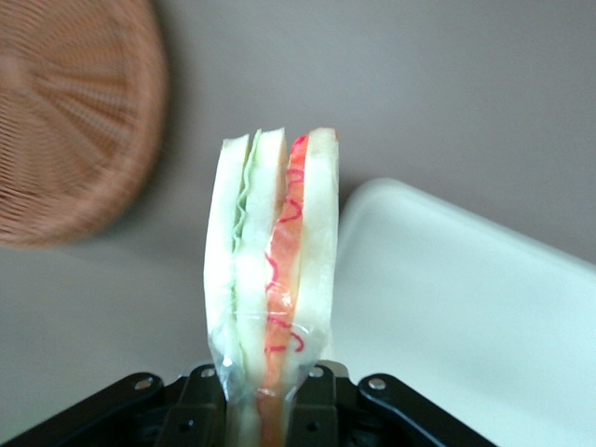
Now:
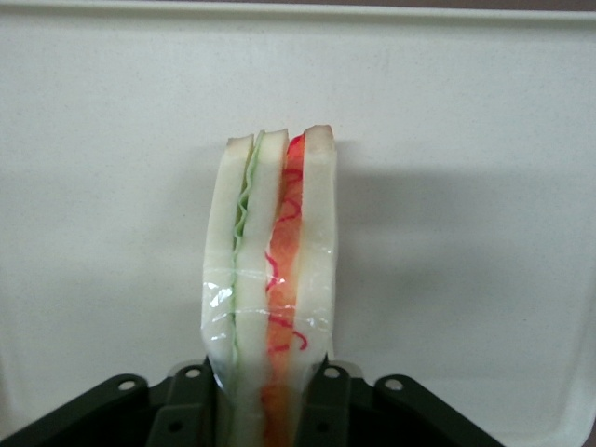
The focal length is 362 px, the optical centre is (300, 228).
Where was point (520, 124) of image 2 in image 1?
out of view
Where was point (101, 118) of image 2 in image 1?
[437, 262]
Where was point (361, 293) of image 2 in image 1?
[515, 398]
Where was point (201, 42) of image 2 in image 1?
[511, 251]
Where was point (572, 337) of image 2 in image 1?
out of view
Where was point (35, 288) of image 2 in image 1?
[343, 323]
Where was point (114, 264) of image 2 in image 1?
[393, 329]
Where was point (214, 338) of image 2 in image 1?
moved
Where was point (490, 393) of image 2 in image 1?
out of view
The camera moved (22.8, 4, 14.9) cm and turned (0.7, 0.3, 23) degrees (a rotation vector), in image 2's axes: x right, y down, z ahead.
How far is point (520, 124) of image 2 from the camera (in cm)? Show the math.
Same point in image 1: out of view, so can't triangulate
Depth ≈ 18.5 cm
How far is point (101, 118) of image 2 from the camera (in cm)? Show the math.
Same point in image 1: (437, 262)
Lens distortion: small
Corrected for the turn = (437, 262) rotated by (-0.7, -0.3, -23) degrees = (438, 210)
Parallax in x = 438 - 101 = 337 px
Pixels from centre = 438 - 300 = 138 px
Depth = (focal length · move right - pixels from centre · move ahead) / parallax = (362 · 22.8 - 138 · 14.9) / 337 = (8253.6 - 2056.2) / 337 = 6197.4 / 337 = 18.4 cm
